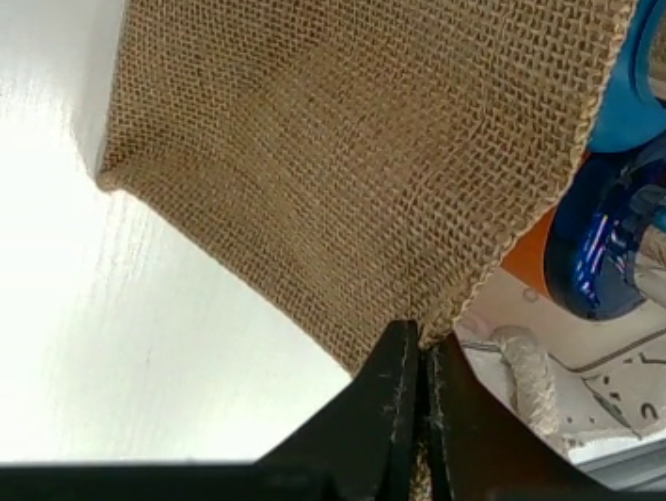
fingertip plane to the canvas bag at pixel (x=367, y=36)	1.6 inches.
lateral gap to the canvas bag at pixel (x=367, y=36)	0.4 inches left.
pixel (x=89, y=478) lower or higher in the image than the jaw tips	Lower.
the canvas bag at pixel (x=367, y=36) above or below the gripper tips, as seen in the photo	Above.
